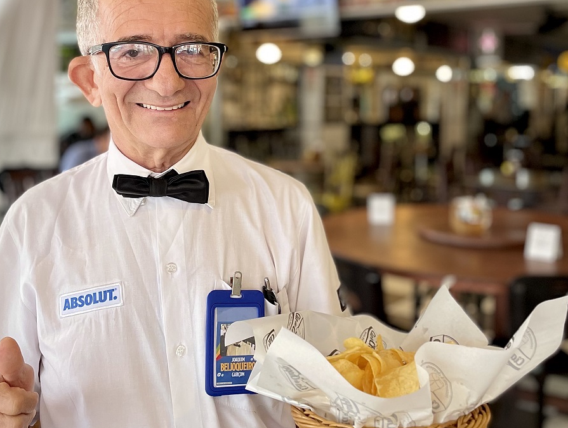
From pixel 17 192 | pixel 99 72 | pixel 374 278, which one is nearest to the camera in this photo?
pixel 99 72

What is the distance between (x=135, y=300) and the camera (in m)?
1.29

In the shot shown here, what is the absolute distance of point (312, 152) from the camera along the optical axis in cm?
1028

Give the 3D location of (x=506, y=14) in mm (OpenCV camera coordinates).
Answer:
(3487, -3126, 10834)

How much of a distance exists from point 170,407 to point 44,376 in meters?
0.25

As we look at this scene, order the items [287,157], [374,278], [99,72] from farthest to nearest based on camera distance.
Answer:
[287,157] → [374,278] → [99,72]

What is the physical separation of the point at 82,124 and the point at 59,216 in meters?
7.27

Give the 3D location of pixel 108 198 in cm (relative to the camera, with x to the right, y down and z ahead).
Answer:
(-35, -3, 136)

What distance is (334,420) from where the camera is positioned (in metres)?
0.96

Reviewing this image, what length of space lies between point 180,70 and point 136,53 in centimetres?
8

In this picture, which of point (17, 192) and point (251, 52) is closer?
point (17, 192)

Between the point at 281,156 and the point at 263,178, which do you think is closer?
the point at 263,178

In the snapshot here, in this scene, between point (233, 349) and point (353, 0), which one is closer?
point (233, 349)

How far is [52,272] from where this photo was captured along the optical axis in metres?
1.29

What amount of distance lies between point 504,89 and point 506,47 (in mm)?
4168

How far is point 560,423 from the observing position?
12.1 feet

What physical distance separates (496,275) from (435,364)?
2.29m

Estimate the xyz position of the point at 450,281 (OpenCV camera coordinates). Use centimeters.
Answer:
(74, 30, 311)

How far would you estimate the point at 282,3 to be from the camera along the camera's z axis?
7.33 m

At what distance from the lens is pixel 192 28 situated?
48.1 inches

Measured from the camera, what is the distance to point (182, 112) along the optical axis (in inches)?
49.9

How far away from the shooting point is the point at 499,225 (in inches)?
171

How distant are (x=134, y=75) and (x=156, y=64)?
5 cm
